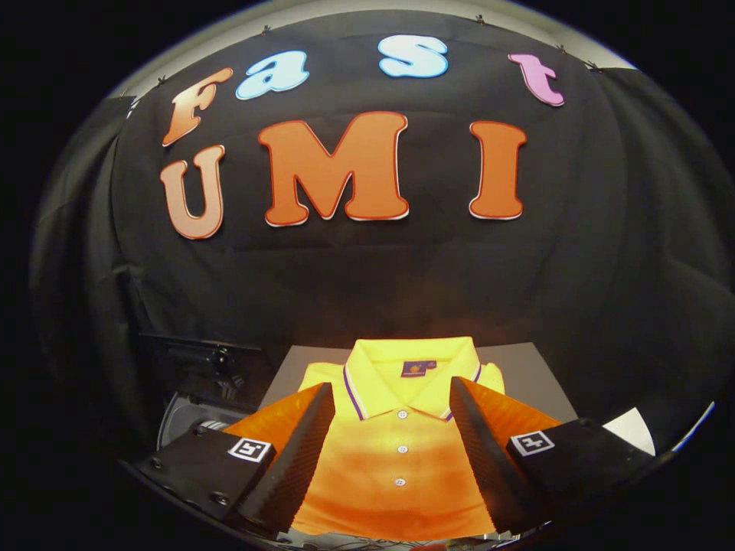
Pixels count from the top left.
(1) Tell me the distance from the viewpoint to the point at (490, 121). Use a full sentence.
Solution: The distance between the lens and the point at (490, 121) is 47.1 cm.
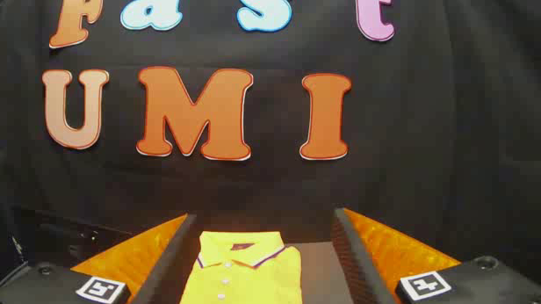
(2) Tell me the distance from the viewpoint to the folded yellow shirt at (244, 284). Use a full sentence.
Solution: The distance between the lens and the folded yellow shirt at (244, 284) is 43.8 cm.
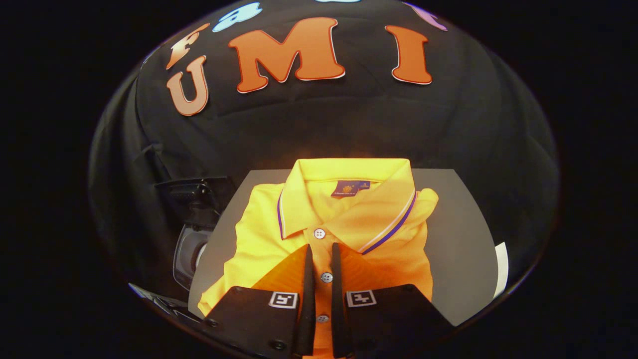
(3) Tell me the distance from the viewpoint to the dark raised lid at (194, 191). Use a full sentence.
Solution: The distance between the lens and the dark raised lid at (194, 191) is 33.3 cm.
